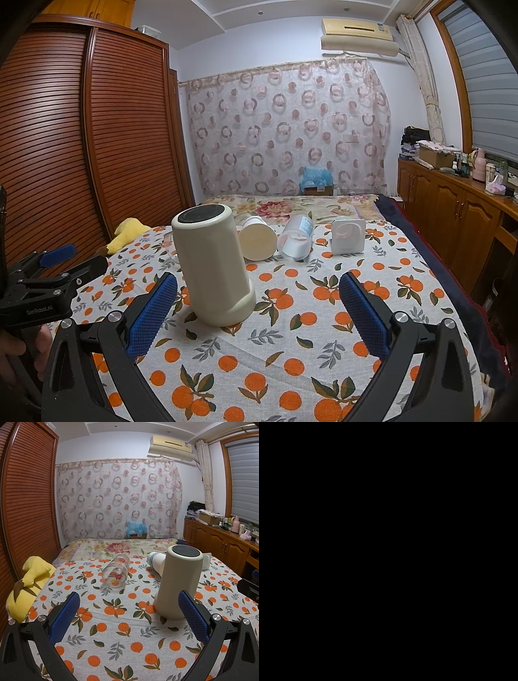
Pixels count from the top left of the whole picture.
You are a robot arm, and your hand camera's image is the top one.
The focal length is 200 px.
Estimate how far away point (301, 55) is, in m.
1.607
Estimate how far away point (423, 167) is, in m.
1.264
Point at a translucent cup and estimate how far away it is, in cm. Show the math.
Position in the image: (296, 242)
Edges: (281, 233), (312, 241)
Size in the image = sqrt((312 - 281)^2 + (241 - 233)^2) = 32 px
Actual size ≈ 5.4 cm
Depth = focal length * actual size / size in the image = 200 * 5.4 / 32 = 33.8 cm
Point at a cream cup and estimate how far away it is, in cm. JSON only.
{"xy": [256, 239], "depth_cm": 33.9}
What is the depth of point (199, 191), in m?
2.496
